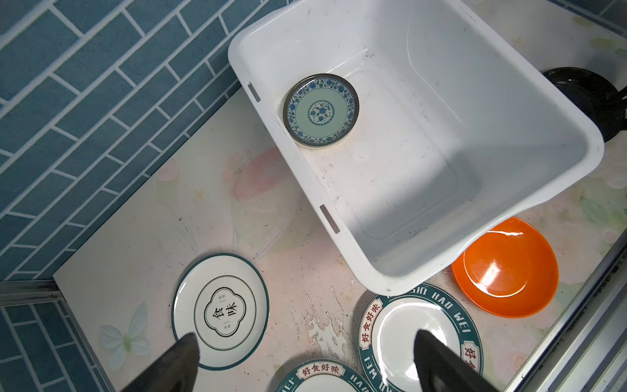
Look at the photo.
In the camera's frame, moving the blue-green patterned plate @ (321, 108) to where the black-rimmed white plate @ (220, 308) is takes 7.3 inches to the left, 14.1 inches down and 1.7 inches back.
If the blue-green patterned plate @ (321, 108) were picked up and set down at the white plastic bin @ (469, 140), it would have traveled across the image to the right.
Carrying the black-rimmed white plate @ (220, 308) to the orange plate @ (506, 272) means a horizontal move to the right in the frame.
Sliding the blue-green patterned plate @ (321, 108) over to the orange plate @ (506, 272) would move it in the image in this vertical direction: down.
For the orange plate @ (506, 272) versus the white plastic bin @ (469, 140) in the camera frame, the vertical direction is down.
